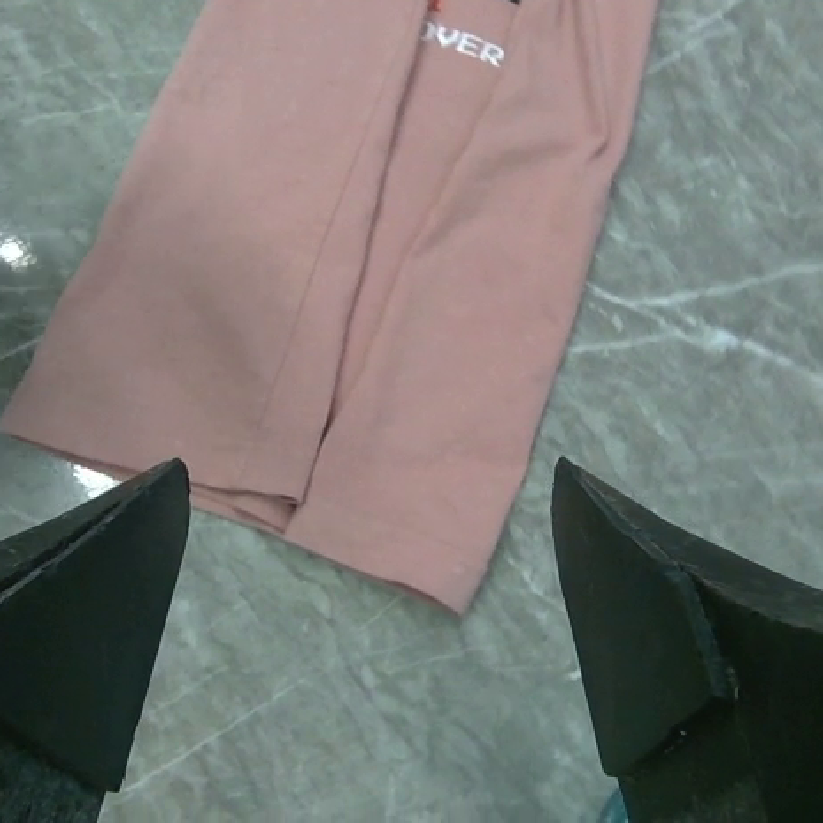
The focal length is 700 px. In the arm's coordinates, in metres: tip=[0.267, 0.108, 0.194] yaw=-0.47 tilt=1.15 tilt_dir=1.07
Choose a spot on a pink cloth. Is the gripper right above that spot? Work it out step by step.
Pink cloth: pixel (319, 305)
Where the gripper would land: (356, 538)
Error right in the image: about -0.020 m
Error up in the image: about 0.117 m
Image right, in the arm's axes = (cos(yaw), sin(yaw)) = (cos(-0.47), sin(-0.47)) = (0.892, -0.453)
Image up, in the arm's axes = (-sin(yaw), cos(yaw)) = (0.453, 0.892)
Move = error right * image right + error up * image up = -0.020 * (0.892, -0.453) + 0.117 * (0.453, 0.892) = (0.035, 0.113) m
Target = tip + move = (0.267, 0.108) + (0.035, 0.113) = (0.302, 0.221) m
Length of the move = sqrt(0.035^2 + 0.113^2) = 0.118 m
Lined up (within 0.02 m)? 0.118 >= 0.02, so no
